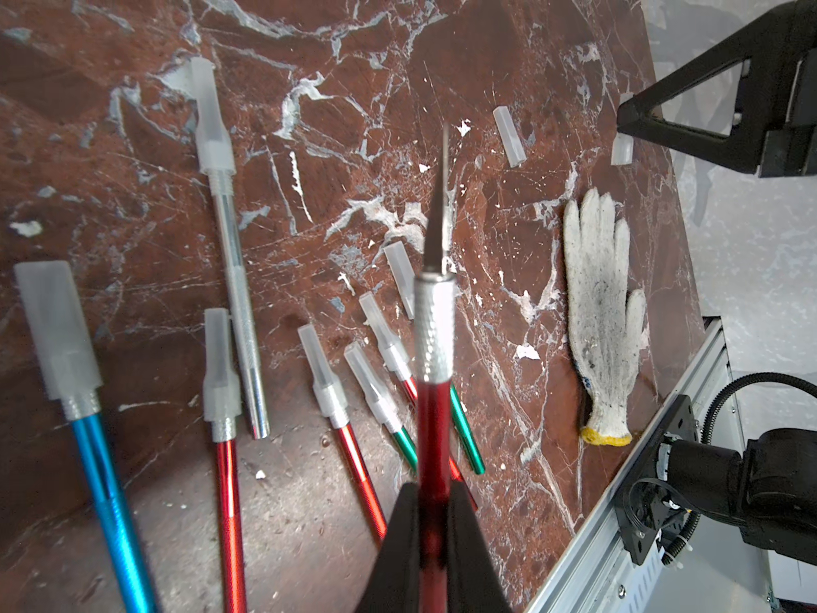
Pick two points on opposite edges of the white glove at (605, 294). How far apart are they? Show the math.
Real size: about 21.9 cm
Edge pixels: (600, 196), (613, 444)
Size in pixels = sqrt((613 - 600)^2 + (444 - 196)^2) = 248 px
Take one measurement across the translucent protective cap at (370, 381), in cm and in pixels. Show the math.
Real size: about 4.9 cm
Edge pixels: (352, 342), (395, 432)
Size in pixels = sqrt((395 - 352)^2 + (432 - 342)^2) = 100 px
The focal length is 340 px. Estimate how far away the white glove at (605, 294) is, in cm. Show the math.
Distance from the camera = focal length * real size / size in pixels = 340 * 21.9 / 248 = 30.0 cm
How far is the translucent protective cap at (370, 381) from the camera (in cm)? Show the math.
Distance from the camera = focal length * real size / size in pixels = 340 * 4.9 / 100 = 16.7 cm
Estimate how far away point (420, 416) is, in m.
0.075
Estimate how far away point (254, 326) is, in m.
0.146
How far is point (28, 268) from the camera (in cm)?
10.4
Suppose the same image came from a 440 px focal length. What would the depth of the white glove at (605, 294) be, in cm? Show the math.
Distance from the camera = focal length * real size / size in pixels = 440 * 21.9 / 248 = 38.9 cm
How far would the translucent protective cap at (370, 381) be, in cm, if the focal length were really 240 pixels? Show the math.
Distance from the camera = focal length * real size / size in pixels = 240 * 4.9 / 100 = 11.8 cm
